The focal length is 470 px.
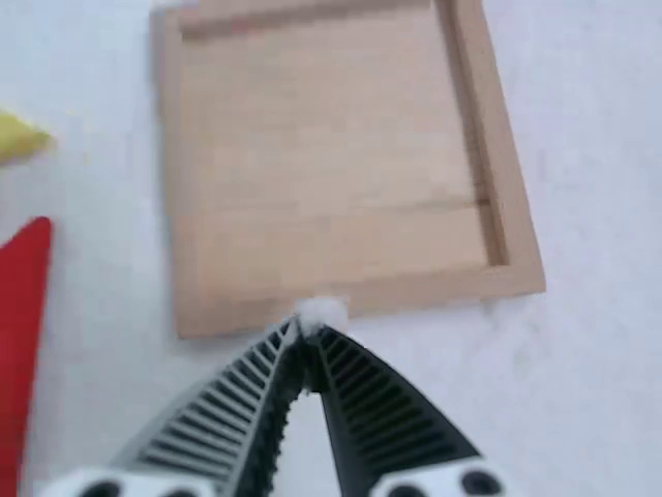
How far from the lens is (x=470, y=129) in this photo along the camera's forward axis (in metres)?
0.16

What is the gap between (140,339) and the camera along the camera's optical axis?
0.16 metres

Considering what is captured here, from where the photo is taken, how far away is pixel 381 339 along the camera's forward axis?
154 millimetres

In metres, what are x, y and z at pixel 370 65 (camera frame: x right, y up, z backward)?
(0.014, 0.067, -0.170)

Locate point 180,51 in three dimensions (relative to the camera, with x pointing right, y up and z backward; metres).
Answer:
(-0.057, 0.074, -0.176)

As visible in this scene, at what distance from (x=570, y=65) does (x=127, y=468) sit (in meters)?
0.18

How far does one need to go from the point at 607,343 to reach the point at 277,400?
111mm

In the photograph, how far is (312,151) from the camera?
0.542 ft

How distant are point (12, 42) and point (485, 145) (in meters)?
0.19

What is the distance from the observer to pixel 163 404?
0.15m

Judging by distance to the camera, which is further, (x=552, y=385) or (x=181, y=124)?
(x=181, y=124)

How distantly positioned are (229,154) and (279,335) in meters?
0.08

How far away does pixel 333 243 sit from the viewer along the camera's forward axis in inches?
6.23

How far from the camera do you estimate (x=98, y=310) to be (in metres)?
0.16

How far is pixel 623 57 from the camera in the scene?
16.8 cm

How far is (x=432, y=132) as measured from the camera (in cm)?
16.4

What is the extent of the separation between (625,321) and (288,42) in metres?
0.15

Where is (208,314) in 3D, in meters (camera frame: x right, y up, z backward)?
(-0.041, -0.022, -0.156)

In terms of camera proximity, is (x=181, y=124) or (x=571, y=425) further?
(x=181, y=124)

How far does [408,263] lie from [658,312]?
8.2 centimetres
